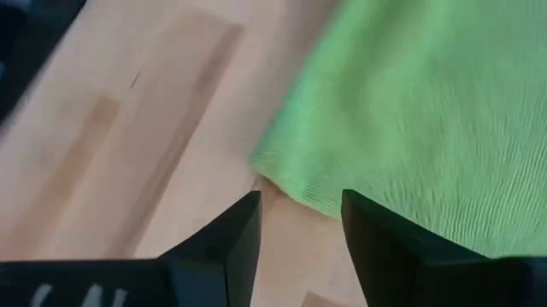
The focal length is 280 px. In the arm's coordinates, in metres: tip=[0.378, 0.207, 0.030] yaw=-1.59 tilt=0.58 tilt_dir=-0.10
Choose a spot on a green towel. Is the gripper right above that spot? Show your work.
Green towel: at (408, 124)
Where the gripper would land: (295, 203)
Error right in the picture ≈ 0.057 m
Error up in the picture ≈ 0.038 m
Picture right, in the arm's axes = (cos(yaw), sin(yaw)) = (cos(-1.59), sin(-1.59)) = (-0.019, -1.000)
Picture up, in the arm's axes = (-sin(yaw), cos(yaw)) = (1.000, -0.019)
Move = error right * picture right + error up * picture up = 0.057 * (-0.019, -1.000) + 0.038 * (1.000, -0.019) = (0.037, -0.058) m
New position = tip + move = (0.378, 0.207) + (0.037, -0.058) = (0.415, 0.149) m
Length of the move = sqrt(0.037^2 + (-0.058)^2) = 0.069 m
Lined up (within 0.02 m)? 0.069 >= 0.02, so no
